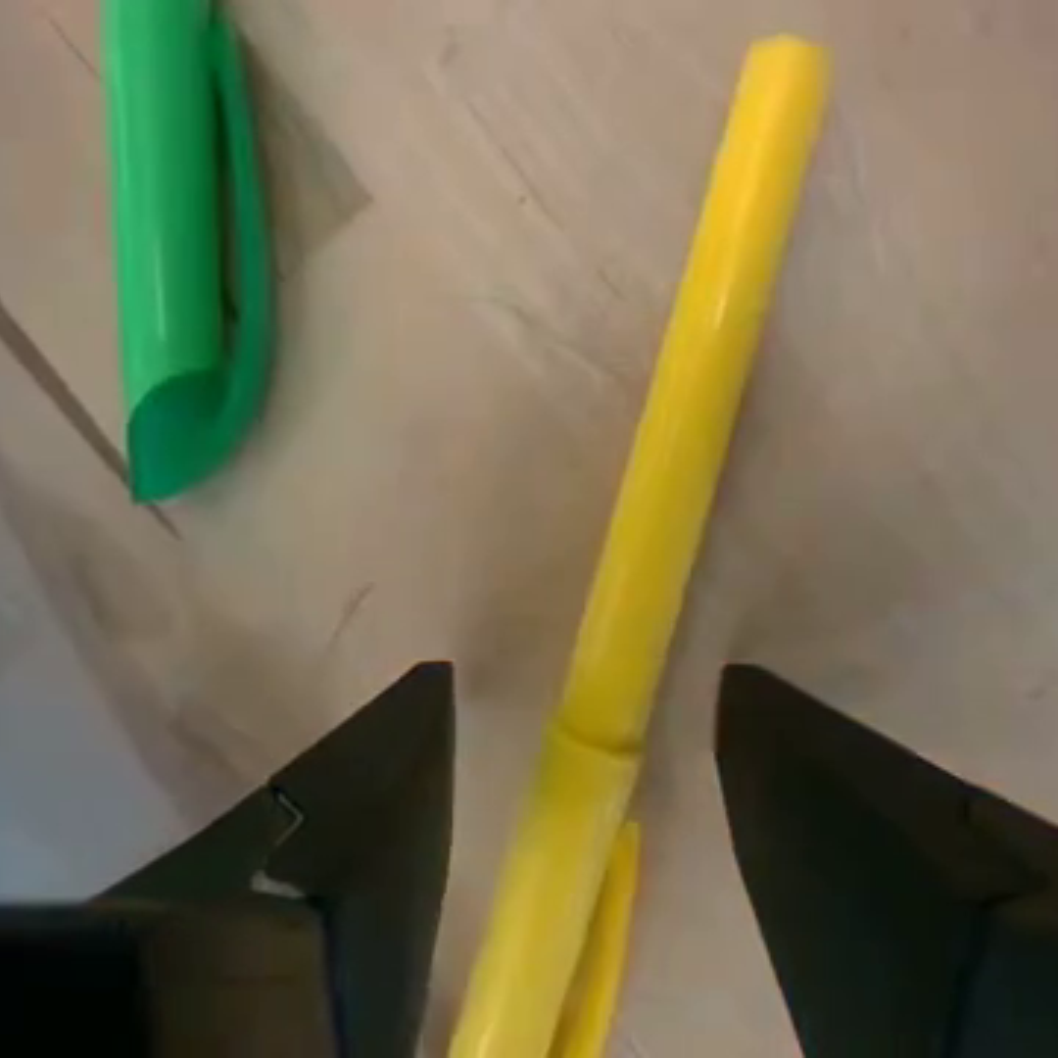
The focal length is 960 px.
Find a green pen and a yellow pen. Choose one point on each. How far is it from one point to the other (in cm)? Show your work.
Green pen: pixel (189, 239), depth ≈ 10.6 cm
Yellow pen: pixel (656, 545), depth ≈ 10.3 cm
Difference in the image plane ≈ 6.2 cm
Depth difference = 10.6 − 10.3 = 0.3 cm
Straight-line distance = √(difference in the image plane² + depth difference²) = √(6.2² + 0.3²) = 6.2 cm
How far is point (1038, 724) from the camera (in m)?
0.105
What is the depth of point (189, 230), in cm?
10.6
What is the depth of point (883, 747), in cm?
8.2
